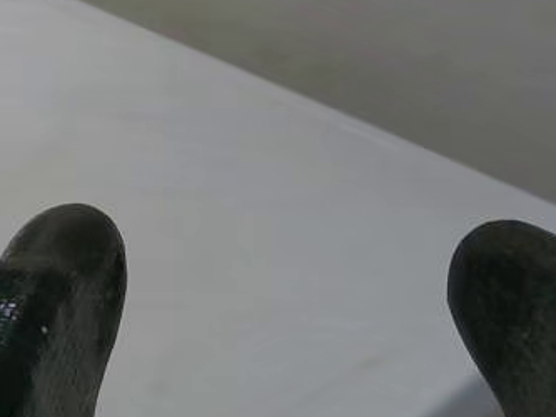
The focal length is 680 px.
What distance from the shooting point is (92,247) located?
8.9 cm

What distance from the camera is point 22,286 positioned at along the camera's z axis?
0.232ft

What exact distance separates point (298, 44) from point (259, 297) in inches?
23.05

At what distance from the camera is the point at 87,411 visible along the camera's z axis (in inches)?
3.36

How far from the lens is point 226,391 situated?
0.746 ft

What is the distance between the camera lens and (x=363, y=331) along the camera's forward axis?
0.891 feet

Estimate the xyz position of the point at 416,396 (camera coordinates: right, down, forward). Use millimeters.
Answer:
(49, 67, 244)

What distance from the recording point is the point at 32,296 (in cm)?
7.0

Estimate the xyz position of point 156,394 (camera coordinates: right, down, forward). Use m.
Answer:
(-0.040, 0.061, 0.219)

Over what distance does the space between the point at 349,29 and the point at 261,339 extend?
600mm

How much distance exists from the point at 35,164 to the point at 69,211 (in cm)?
28.8

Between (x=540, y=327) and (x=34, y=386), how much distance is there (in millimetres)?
57

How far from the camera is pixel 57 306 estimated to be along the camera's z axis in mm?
70

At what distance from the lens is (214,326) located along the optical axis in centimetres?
25.9

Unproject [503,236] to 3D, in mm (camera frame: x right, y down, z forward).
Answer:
(31, 4, 96)

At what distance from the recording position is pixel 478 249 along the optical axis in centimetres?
9.9
